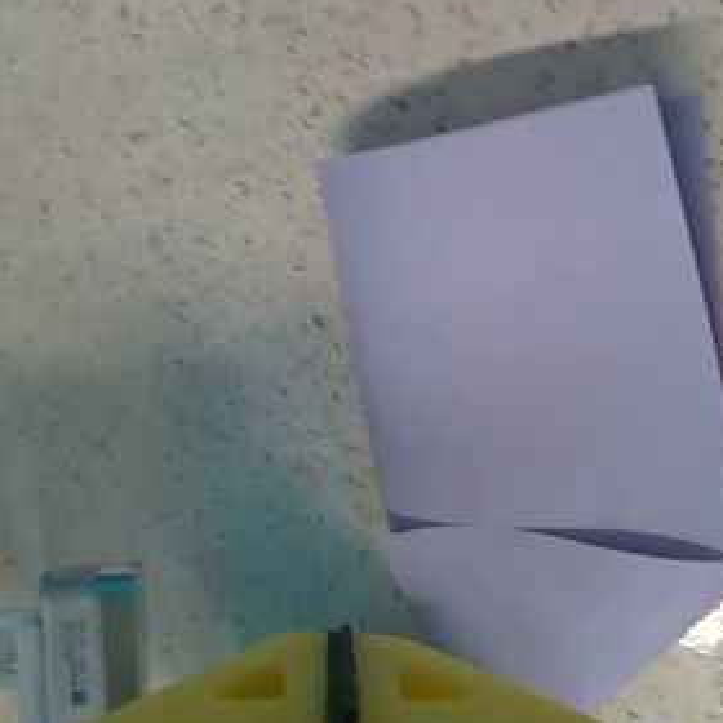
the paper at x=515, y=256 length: 14.3 cm
